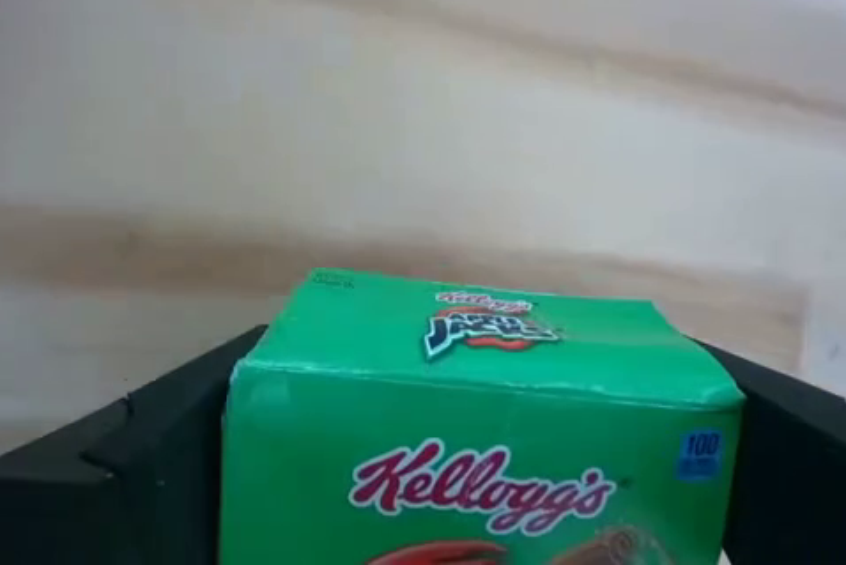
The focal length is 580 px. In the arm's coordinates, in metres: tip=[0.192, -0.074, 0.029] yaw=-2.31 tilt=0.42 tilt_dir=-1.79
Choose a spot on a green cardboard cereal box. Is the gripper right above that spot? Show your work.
Green cardboard cereal box: pixel (471, 424)
Where the gripper would land: (468, 351)
Gap right in the image ~ -0.016 m
Gap up in the image ~ 0.001 m
Image right, in the arm's axes = (cos(yaw), sin(yaw)) = (cos(-2.31), sin(-2.31)) = (-0.674, -0.739)
Image up, in the arm's axes = (-sin(yaw), cos(yaw)) = (0.739, -0.674)
Move = gap right * image right + gap up * image up = -0.016 * (-0.674, -0.739) + 0.001 * (0.739, -0.674) = (0.012, 0.011) m
Target = tip + move = (0.192, -0.074) + (0.012, 0.011) = (0.204, -0.063) m
Distance to move = sqrt(0.012**2 + 0.011**2) = 0.016 m
Lined up (within 0.02 m)? 0.016 < 0.02, so yes
